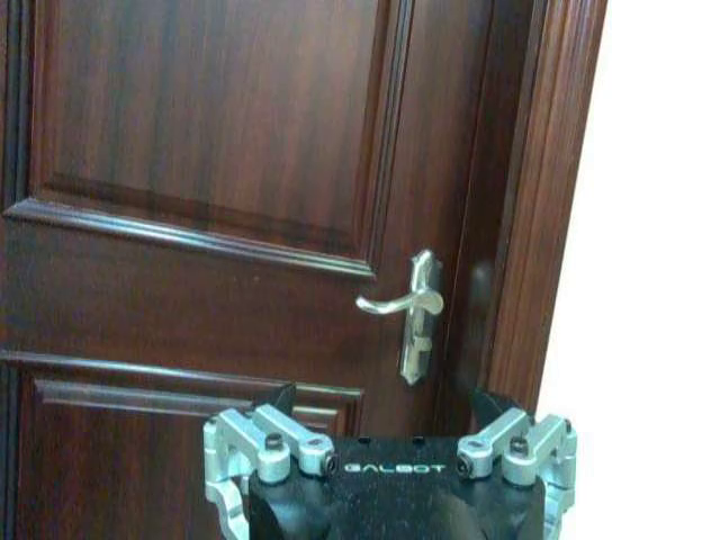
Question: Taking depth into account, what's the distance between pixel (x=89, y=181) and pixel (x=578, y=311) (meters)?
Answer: From pixel (x=89, y=181) to pixel (x=578, y=311) it is 0.659 meters.

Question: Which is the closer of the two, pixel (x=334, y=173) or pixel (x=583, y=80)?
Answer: When pixel (x=334, y=173) and pixel (x=583, y=80) are compared by distance to the camera, the closer is pixel (x=583, y=80).

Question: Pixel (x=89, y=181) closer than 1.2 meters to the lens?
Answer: Yes.

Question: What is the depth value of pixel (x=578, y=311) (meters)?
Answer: The camera sees pixel (x=578, y=311) at a depth of 0.500 meters.

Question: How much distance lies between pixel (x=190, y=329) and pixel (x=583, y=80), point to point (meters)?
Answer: Going straight from pixel (x=190, y=329) to pixel (x=583, y=80) covers 0.563 meters.

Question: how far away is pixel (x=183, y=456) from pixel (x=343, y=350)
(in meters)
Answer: The distance from pixel (x=343, y=350) to pixel (x=183, y=456) is 0.261 meters.

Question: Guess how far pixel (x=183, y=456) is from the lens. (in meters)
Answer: Along the camera's viewing axis, pixel (x=183, y=456) is 0.534 meters out.

